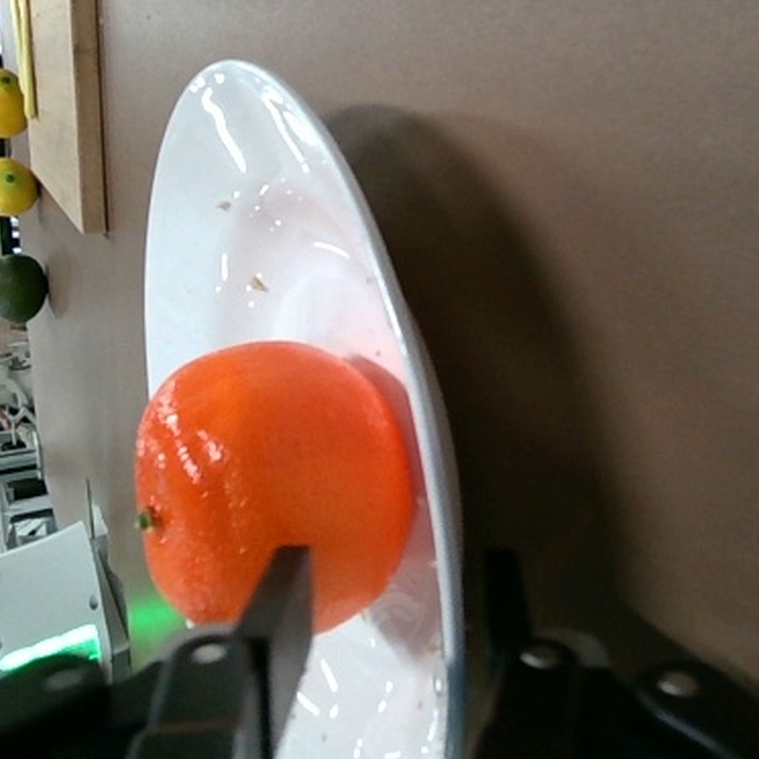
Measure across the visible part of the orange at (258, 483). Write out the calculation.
Real size ~ 6.4 cm
Edges: (135, 476), (411, 492)
Apparent size = sqrt((411 - 135)**2 + (492 - 476)**2) = 276 px
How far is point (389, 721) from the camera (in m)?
0.20
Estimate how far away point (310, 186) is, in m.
0.21
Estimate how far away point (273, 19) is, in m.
0.26
